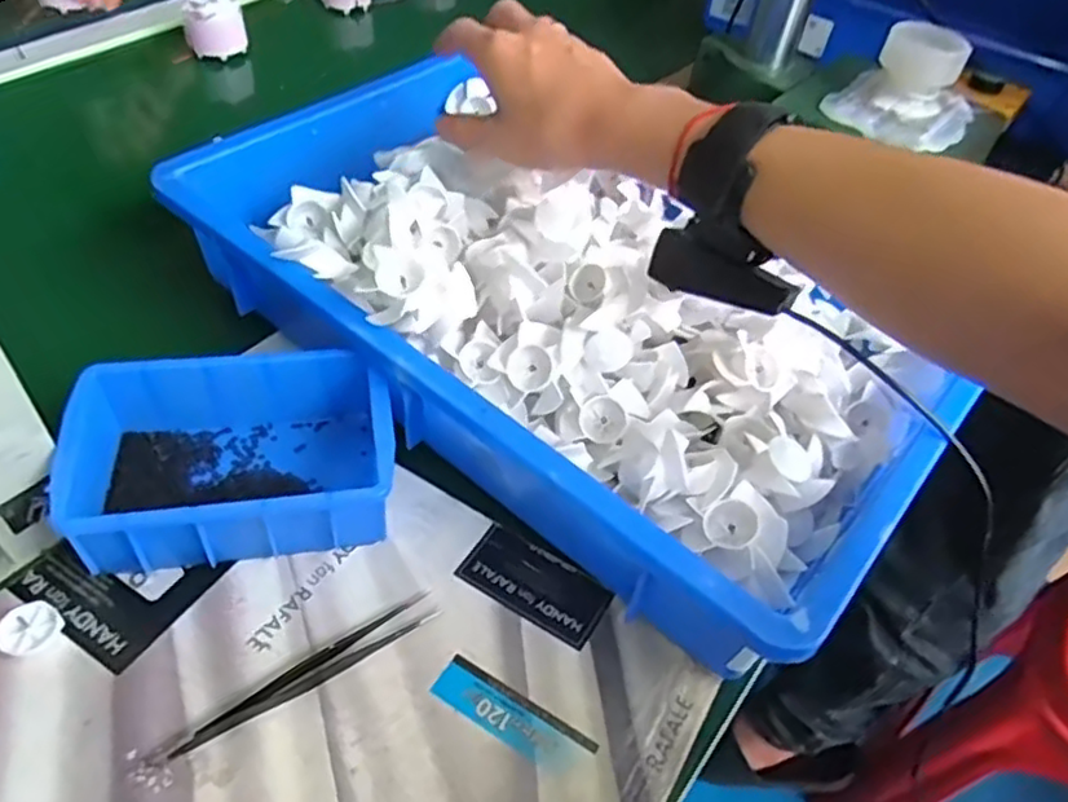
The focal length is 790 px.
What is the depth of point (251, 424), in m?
0.36
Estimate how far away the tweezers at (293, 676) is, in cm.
34.9
